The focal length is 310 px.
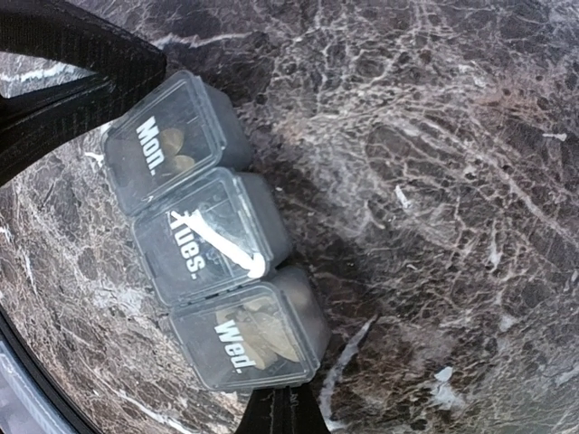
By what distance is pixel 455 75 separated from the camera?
6.8 cm

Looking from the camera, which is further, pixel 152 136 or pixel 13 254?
pixel 13 254

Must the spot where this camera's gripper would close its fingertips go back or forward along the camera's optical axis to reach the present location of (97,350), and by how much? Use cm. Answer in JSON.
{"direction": "forward", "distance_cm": 4.1}

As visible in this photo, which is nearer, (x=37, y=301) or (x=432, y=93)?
(x=432, y=93)

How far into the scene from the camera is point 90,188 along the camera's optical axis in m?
0.120

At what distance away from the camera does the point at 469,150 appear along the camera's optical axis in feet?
0.230

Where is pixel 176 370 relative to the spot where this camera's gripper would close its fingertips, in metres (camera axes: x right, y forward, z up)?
(-0.044, 0.021, -0.012)

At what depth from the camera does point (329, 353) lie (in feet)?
0.296

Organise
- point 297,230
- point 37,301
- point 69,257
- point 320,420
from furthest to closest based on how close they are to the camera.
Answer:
point 37,301 > point 69,257 > point 297,230 > point 320,420

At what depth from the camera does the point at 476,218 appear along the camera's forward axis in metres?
0.071

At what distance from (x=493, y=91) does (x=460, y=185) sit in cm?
2.8

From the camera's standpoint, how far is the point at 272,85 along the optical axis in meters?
0.086

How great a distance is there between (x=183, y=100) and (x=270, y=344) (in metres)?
0.064

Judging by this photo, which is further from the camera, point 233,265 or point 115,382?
point 115,382

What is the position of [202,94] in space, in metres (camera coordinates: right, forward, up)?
(-0.019, 0.070, 0.030)

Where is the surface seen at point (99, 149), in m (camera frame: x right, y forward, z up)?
(-0.077, 0.115, 0.029)

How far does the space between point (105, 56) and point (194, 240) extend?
53 mm

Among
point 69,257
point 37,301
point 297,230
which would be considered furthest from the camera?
point 37,301

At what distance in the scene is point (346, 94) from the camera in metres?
0.080

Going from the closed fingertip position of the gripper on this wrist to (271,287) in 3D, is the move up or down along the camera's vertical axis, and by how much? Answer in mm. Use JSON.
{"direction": "up", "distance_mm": 36}

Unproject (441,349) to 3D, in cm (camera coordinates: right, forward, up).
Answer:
(4.8, 7.8, -3.9)

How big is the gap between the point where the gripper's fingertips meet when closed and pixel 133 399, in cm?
9.5

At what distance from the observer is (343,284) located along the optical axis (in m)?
0.086

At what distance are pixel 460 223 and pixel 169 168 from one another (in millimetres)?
77

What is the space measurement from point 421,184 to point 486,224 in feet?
0.070

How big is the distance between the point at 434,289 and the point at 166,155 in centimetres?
8.0

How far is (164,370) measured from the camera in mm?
117
